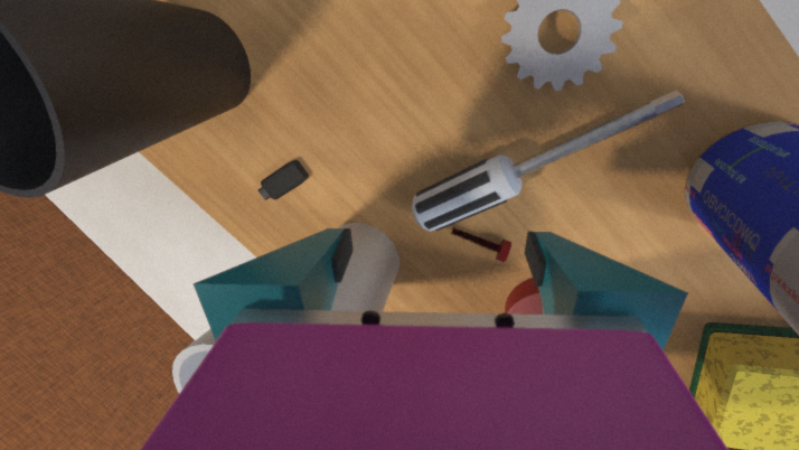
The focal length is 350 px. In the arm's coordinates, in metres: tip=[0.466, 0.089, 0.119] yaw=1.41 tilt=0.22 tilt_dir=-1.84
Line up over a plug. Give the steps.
Plug: pixel (283, 180)
Where the gripper would land: (455, 201)
Offset right in the image ≈ -0.107 m
Offset up in the image ≈ -0.007 m (measured in the arm's xy plane; from this camera angle, the point appears above the landing spot)
Image right, in the arm's axes = (cos(yaw), sin(yaw)) = (cos(1.41), sin(1.41)) = (0.160, 0.987)
Image up, in the arm's axes = (-sin(yaw), cos(yaw)) = (-0.987, 0.160)
Move = offset right × image right + offset up × image up = -0.107 × (0.160, 0.987) + (-0.007) × (-0.987, 0.160) = (-0.010, -0.107) m
Target = tip + move = (0.466, 0.089) + (-0.010, -0.107) = (0.456, -0.018) m
Length of the move = √((-0.010)² + (-0.107)²) = 0.107 m
Lined up already (within 0.02 m)? 0.107 ≥ 0.02, so no
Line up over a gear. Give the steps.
Gear: pixel (589, 28)
Where the gripper would land: (455, 201)
Offset right in the image ≈ 0.048 m
Offset up in the image ≈ 0.077 m
Image right, in the arm's axes = (cos(yaw), sin(yaw)) = (cos(1.41), sin(1.41)) = (0.160, 0.987)
Image up, in the arm's axes = (-sin(yaw), cos(yaw)) = (-0.987, 0.160)
Move = offset right × image right + offset up × image up = 0.048 × (0.160, 0.987) + 0.077 × (-0.987, 0.160) = (-0.068, 0.060) m
Target = tip + move = (0.466, 0.089) + (-0.068, 0.060) = (0.398, 0.149) m
Length of the move = √((-0.068)² + 0.060²) = 0.091 m
Lined up already (within 0.02 m)? 0.091 ≥ 0.02, so no
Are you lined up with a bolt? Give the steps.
Bolt: pixel (500, 247)
Where the gripper would land: (455, 201)
Offset right in the image ≈ 0.023 m
Offset up in the image ≈ -0.032 m
Image right, in the arm's axes = (cos(yaw), sin(yaw)) = (cos(1.41), sin(1.41)) = (0.160, 0.987)
Image up, in the arm's axes = (-sin(yaw), cos(yaw)) = (-0.987, 0.160)
Move = offset right × image right + offset up × image up = 0.023 × (0.160, 0.987) + (-0.032) × (-0.987, 0.160) = (0.035, 0.018) m
Target = tip + move = (0.466, 0.089) + (0.035, 0.018) = (0.501, 0.107) m
Length of the move = √(0.035² + 0.018²) = 0.039 m
Lined up (within 0.02 m)? 0.039 ≥ 0.02, so no
